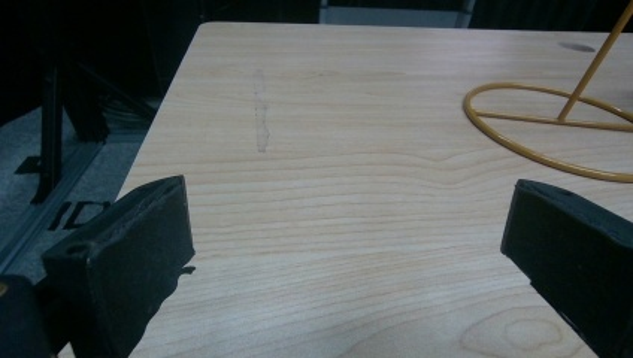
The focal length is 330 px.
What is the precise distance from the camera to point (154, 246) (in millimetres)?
72

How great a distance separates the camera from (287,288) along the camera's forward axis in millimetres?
143

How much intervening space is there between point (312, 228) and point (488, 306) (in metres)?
0.09

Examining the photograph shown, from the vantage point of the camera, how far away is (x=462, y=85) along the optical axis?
0.34 metres

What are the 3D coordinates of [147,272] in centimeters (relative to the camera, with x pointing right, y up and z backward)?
(-3.6, -2.0, -6.9)

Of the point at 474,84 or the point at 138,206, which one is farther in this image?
the point at 474,84

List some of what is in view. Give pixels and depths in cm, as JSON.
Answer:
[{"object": "faint scuff", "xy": [259, 112], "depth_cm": 26.8}]

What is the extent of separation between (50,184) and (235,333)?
1.20 m

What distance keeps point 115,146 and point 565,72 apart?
4.428 feet

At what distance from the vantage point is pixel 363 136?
0.25 m

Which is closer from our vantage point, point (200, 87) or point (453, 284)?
point (453, 284)

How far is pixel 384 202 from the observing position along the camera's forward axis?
0.19 m

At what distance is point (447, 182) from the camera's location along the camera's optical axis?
0.21 m

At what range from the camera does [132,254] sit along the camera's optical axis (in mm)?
64

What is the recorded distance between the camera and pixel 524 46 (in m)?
0.47

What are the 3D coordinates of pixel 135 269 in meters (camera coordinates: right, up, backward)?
(-0.037, -0.018, -0.065)

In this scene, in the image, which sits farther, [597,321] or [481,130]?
[481,130]

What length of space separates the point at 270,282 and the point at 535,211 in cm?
10.6
